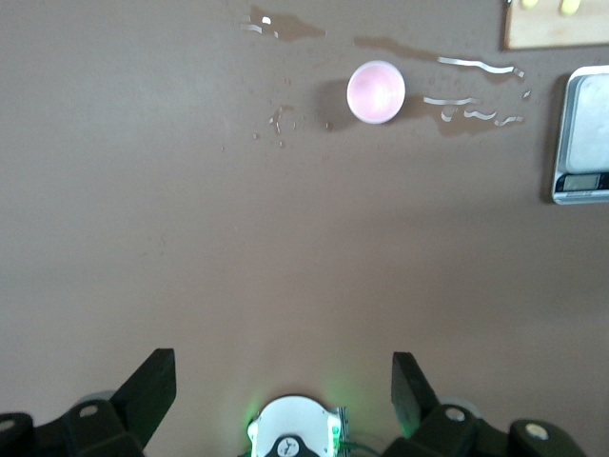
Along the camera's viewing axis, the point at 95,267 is sixty-five centimetres out.
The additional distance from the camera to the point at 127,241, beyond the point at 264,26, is ten centimetres.
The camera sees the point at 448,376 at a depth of seventy-two centimetres.
